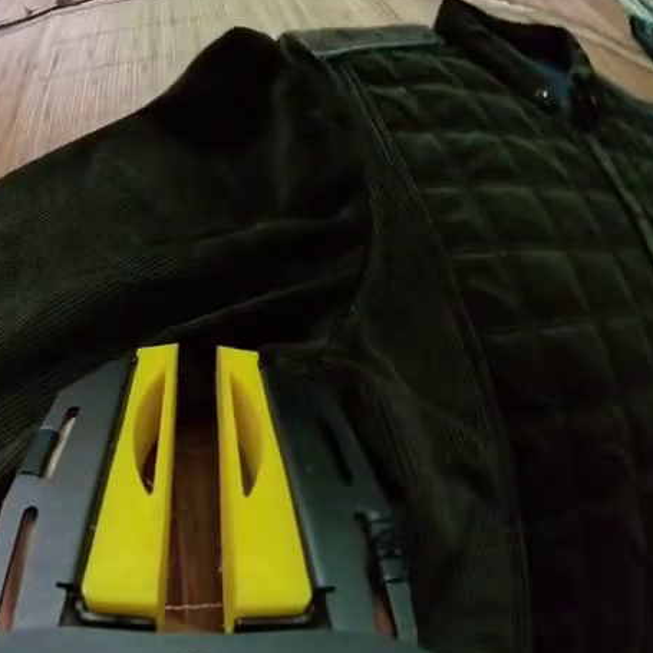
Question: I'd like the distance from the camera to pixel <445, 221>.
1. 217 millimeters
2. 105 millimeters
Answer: 1

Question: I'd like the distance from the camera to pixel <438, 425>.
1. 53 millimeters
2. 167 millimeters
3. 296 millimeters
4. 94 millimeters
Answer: 2

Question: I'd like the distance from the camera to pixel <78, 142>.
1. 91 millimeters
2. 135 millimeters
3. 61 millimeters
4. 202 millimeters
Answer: 4

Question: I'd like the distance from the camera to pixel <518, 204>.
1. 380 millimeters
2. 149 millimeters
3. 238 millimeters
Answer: 3

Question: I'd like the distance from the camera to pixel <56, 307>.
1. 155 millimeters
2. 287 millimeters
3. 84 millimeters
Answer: 1

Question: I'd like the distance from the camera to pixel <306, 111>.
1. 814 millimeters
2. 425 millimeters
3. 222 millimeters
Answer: 3

